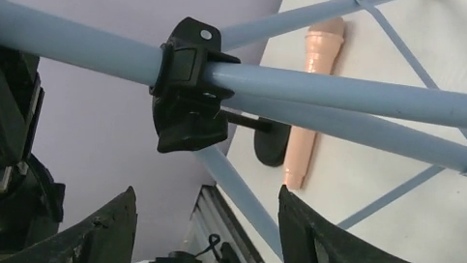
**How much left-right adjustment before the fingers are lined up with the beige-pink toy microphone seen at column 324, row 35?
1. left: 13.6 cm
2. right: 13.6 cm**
2.

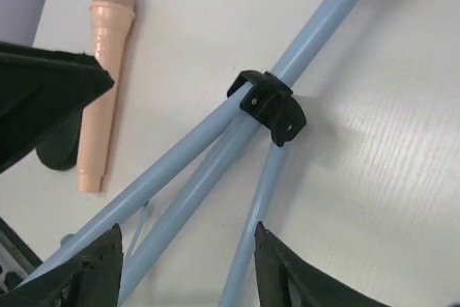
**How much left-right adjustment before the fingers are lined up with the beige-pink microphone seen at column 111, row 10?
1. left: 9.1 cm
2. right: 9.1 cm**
1.

